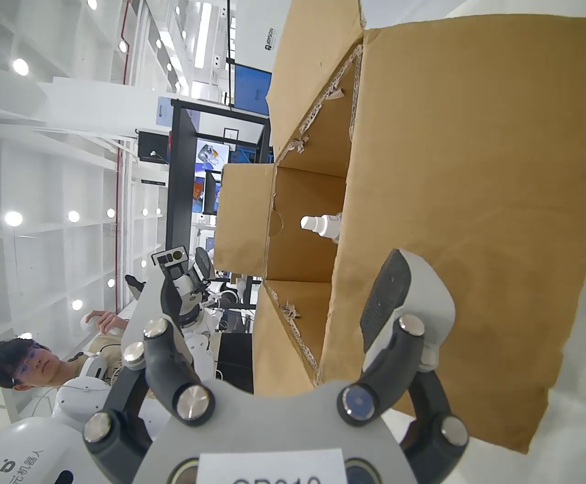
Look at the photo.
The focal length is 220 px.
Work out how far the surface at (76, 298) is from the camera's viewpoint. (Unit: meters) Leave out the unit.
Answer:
3.77
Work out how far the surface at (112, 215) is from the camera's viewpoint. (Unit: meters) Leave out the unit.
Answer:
4.51
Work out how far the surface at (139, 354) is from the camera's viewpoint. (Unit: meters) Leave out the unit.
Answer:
0.07
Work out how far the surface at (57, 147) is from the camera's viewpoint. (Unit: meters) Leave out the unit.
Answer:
3.18
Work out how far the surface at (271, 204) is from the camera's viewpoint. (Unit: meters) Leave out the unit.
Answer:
0.44
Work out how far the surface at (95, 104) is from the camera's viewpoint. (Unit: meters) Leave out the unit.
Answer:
2.65
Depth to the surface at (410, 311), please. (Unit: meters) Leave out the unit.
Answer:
0.08
